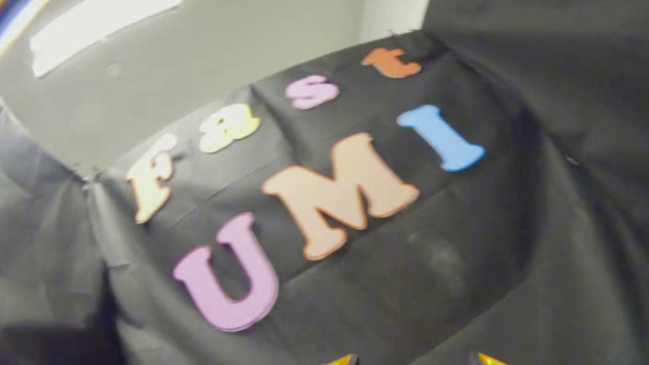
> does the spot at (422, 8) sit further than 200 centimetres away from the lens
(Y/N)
N
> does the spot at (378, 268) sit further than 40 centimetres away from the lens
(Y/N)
Y
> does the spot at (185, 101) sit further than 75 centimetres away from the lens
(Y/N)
Y
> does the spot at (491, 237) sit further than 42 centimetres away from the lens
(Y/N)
Y
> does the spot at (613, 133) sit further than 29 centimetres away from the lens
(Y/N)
Y
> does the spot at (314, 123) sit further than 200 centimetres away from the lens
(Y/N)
N
